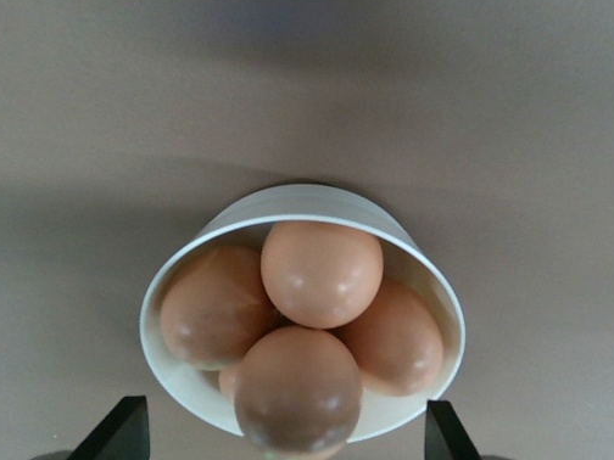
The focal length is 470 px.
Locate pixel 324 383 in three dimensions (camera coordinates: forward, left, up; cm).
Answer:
(15.0, -0.6, -4.9)

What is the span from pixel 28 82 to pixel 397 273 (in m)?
0.155

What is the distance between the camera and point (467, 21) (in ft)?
0.509

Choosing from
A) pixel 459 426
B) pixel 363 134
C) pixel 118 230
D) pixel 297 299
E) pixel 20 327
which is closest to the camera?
pixel 459 426

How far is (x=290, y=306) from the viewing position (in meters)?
0.158

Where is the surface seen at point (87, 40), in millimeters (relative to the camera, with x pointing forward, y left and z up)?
(164, 75, 65)

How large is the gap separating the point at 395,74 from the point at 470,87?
1.08 inches

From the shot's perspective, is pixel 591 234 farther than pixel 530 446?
No

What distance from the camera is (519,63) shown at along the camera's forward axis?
16.1cm

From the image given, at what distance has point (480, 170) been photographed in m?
0.182

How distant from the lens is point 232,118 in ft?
0.577

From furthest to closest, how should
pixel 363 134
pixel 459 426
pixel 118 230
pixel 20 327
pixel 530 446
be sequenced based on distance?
1. pixel 530 446
2. pixel 20 327
3. pixel 118 230
4. pixel 363 134
5. pixel 459 426

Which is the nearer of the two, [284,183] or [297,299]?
[297,299]

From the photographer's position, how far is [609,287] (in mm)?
209

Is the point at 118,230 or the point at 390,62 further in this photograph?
the point at 118,230

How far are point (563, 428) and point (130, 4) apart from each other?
298mm

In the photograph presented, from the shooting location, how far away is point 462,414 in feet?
0.849

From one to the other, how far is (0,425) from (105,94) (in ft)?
0.735

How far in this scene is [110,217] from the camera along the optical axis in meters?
0.201

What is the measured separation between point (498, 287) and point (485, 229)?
1.32 inches

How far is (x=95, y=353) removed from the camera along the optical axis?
245 millimetres

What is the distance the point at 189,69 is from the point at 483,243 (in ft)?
0.447

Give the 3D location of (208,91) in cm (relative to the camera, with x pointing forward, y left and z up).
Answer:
(17.1, 3.5, 5.0)
